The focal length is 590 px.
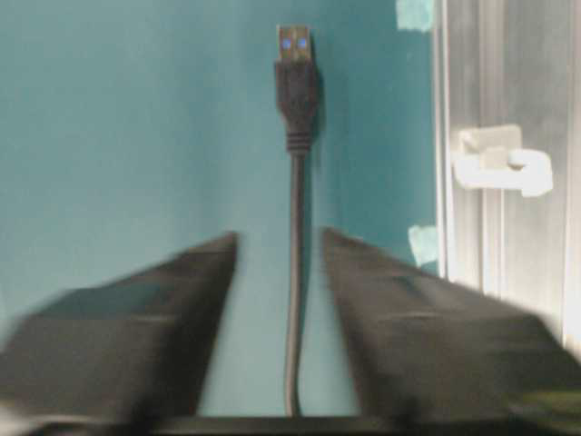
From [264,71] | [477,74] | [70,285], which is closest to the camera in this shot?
[477,74]

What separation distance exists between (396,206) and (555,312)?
0.07 metres

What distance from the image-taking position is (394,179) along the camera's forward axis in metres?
0.23

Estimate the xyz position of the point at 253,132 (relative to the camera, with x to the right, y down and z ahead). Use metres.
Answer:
(-0.013, -0.037, 0.234)

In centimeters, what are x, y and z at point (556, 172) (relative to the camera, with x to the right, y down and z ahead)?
(9.3, -1.9, 20.4)

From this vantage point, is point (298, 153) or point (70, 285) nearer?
point (298, 153)

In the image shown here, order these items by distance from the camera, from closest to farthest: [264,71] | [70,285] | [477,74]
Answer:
[477,74] → [264,71] → [70,285]

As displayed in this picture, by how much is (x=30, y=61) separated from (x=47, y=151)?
0.118 ft

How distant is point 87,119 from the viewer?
238 mm

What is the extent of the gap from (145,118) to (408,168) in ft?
0.35

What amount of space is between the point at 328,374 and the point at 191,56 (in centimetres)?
14.6

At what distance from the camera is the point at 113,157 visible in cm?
24.2

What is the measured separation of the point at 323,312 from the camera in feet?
0.83

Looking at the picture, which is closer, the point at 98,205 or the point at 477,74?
the point at 477,74

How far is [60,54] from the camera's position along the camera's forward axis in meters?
0.23

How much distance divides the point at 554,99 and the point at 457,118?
1.26 inches

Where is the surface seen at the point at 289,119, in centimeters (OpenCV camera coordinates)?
(0.1, -4.1, 22.3)

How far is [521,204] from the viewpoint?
20.9 centimetres

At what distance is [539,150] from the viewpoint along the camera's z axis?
0.20 meters

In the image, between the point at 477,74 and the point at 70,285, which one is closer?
the point at 477,74

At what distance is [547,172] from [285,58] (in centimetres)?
10.2

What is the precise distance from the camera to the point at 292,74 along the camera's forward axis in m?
0.22

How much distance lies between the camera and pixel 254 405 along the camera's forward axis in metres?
0.27
